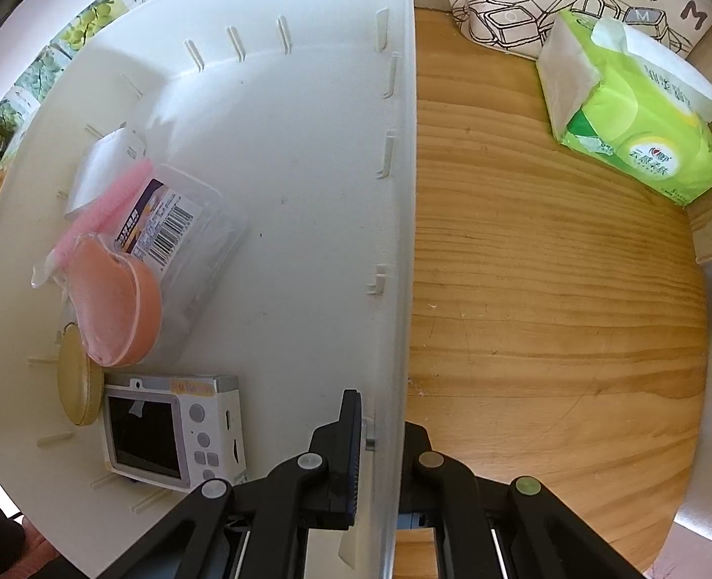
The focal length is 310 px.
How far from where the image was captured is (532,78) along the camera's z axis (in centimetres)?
18.3

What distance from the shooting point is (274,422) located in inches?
5.49

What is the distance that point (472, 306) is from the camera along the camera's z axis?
153 millimetres

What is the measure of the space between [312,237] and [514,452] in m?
0.153

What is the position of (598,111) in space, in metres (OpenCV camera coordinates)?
(0.134, -0.107, 0.118)

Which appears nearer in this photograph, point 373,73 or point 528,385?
point 528,385

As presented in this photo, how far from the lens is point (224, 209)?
14.9 cm

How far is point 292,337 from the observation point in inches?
5.55

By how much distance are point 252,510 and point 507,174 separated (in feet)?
0.655

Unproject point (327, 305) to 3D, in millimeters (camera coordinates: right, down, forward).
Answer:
(-13, 7, 140)

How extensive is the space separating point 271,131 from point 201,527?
0.605 ft

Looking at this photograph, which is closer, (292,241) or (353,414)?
(353,414)

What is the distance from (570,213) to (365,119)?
134 mm

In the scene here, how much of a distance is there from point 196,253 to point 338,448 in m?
0.115

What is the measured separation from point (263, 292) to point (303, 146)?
3.21 inches

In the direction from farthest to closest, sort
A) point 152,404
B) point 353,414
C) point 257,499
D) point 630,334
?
point 630,334, point 152,404, point 353,414, point 257,499

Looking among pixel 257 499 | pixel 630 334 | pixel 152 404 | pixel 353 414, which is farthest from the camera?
pixel 630 334

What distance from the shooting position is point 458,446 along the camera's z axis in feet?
0.456

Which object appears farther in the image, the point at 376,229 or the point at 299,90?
the point at 299,90

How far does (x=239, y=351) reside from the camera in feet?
0.482

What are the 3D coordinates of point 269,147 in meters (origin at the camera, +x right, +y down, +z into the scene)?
(-0.049, -0.081, 0.163)

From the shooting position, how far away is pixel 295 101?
0.544ft

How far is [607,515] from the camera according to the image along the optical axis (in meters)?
0.117
